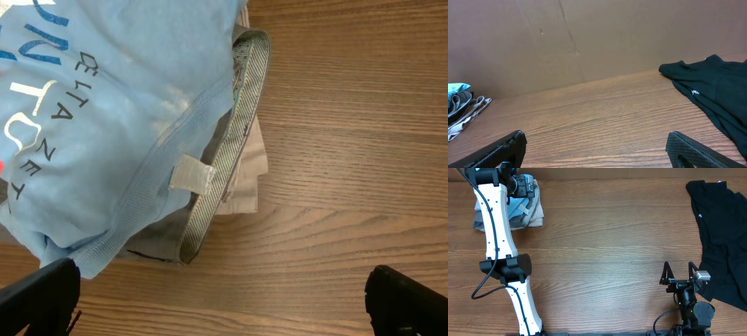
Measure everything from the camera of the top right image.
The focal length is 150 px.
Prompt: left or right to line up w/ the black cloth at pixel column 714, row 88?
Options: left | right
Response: right

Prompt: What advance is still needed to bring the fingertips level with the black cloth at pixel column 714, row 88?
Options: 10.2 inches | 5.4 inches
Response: 10.2 inches

